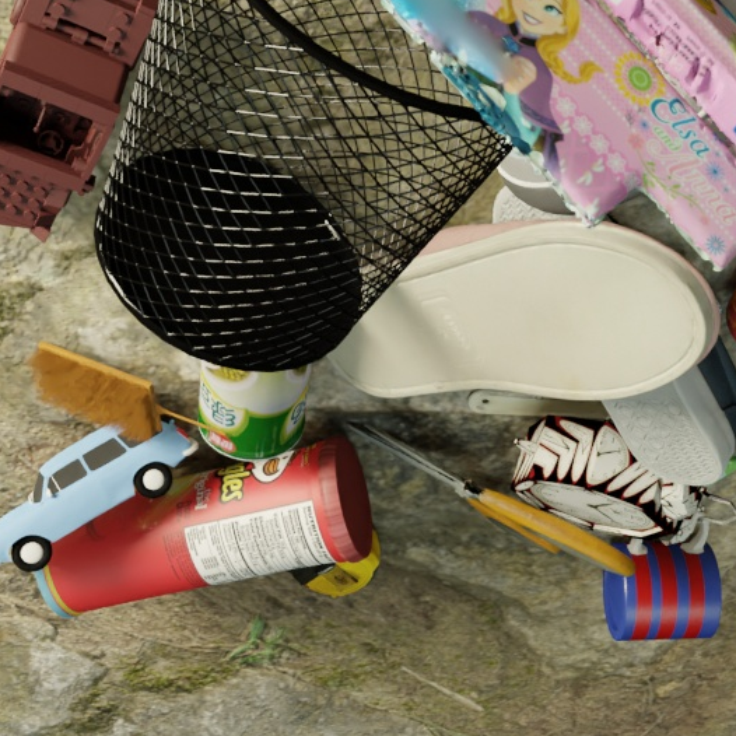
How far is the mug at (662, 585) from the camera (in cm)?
100.0
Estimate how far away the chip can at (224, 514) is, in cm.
88.1
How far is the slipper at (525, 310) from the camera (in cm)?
72.9
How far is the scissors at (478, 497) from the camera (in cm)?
89.5
